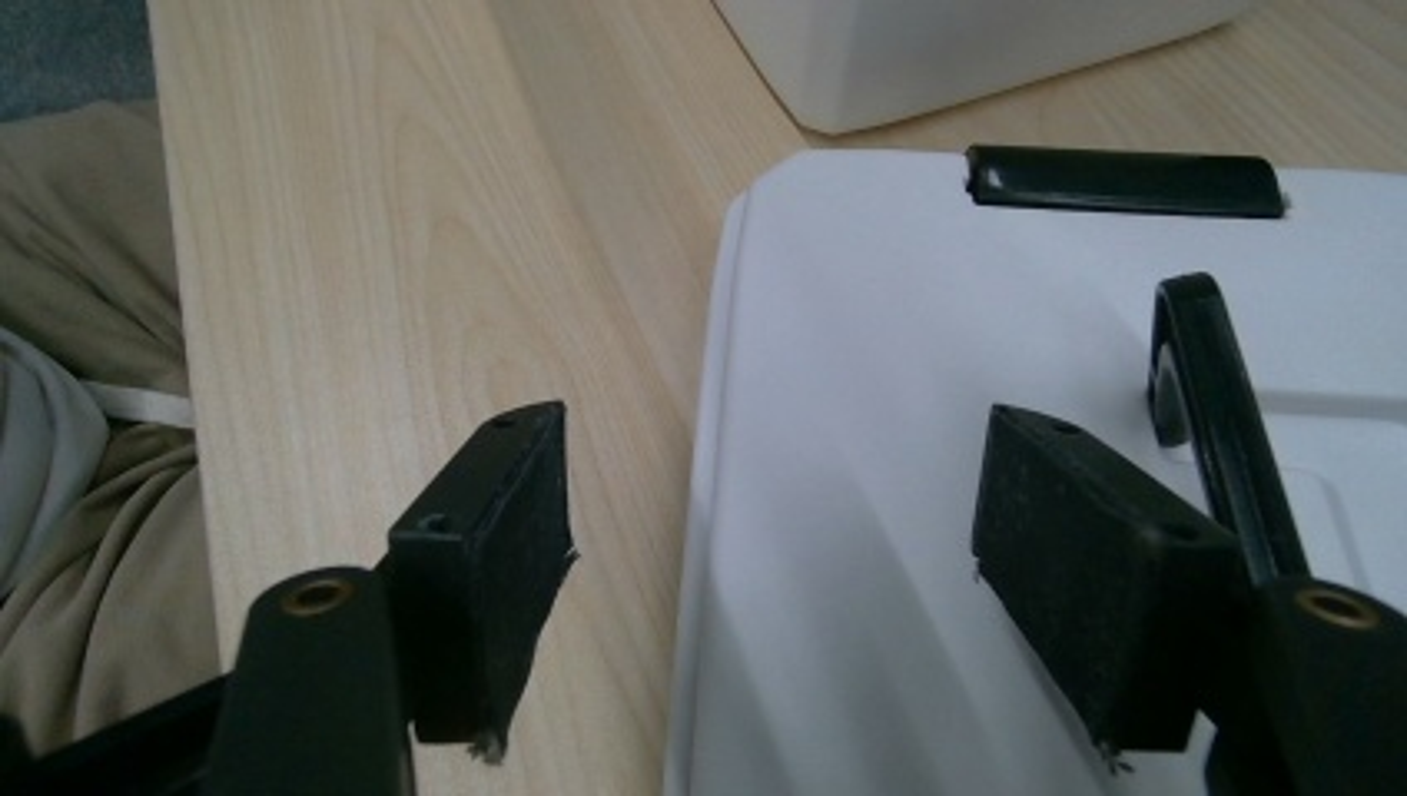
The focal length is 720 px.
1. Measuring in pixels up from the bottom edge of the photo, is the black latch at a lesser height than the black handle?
No
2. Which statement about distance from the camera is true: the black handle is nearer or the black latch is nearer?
The black handle is nearer
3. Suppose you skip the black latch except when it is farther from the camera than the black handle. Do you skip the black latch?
No
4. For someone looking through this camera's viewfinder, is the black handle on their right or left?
Right
